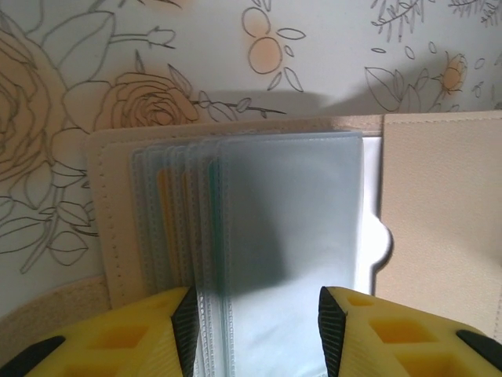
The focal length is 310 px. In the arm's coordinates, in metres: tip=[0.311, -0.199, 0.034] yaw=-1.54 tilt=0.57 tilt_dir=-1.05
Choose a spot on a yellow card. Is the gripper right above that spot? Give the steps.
Yellow card: at (165, 216)
Spot straight below the gripper: (247, 289)
Error right in the image ≈ -0.023 m
Error up in the image ≈ 0.027 m
Image right, in the arm's axes = (cos(yaw), sin(yaw)) = (cos(-1.54), sin(-1.54)) = (0.031, -1.000)
Image up, in the arm's axes = (-sin(yaw), cos(yaw)) = (1.000, 0.031)
Move = error right × image right + error up × image up = -0.023 × (0.031, -1.000) + 0.027 × (1.000, 0.031) = (0.026, 0.024) m
Goal = tip + move = (0.311, -0.199) + (0.026, 0.024) = (0.337, -0.175) m
Distance to move = √(0.026² + 0.024²) = 0.035 m
Lined up (within 0.02 m)? 0.035 ≥ 0.02, so no
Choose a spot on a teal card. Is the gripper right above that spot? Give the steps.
Teal card: at (217, 228)
Spot straight below the gripper: (247, 289)
Error right in the image ≈ -0.009 m
Error up in the image ≈ 0.022 m
Image right, in the arm's axes = (cos(yaw), sin(yaw)) = (cos(-1.54), sin(-1.54)) = (0.031, -1.000)
Image up, in the arm's axes = (-sin(yaw), cos(yaw)) = (1.000, 0.031)
Move = error right × image right + error up × image up = -0.009 × (0.031, -1.000) + 0.022 × (1.000, 0.031) = (0.022, 0.010) m
Goal = tip + move = (0.311, -0.199) + (0.022, 0.010) = (0.333, -0.189) m
Distance to move = √(0.022² + 0.010²) = 0.024 m
Lined up (within 0.02 m)? 0.024 ≥ 0.02, so no
